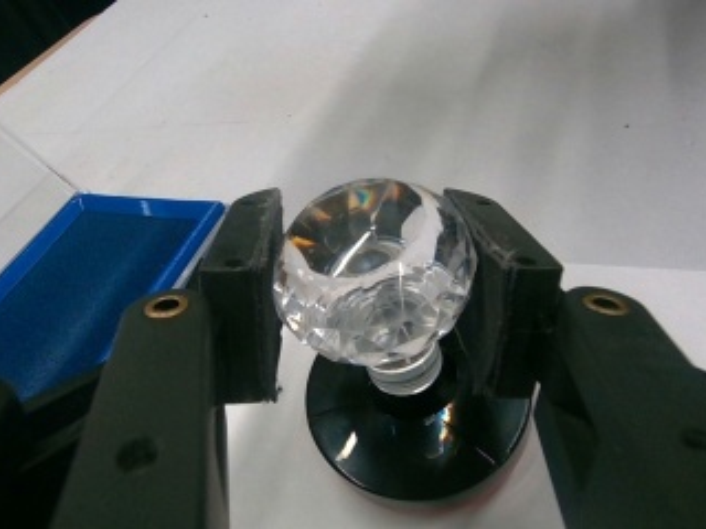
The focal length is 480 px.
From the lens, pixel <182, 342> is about 0.07m away.
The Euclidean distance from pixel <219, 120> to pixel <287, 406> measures 0.18m.
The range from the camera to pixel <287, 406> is 0.14m.
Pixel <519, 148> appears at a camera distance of 0.18m.
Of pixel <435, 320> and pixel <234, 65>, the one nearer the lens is pixel <435, 320>.
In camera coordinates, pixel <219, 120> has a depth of 0.26m.
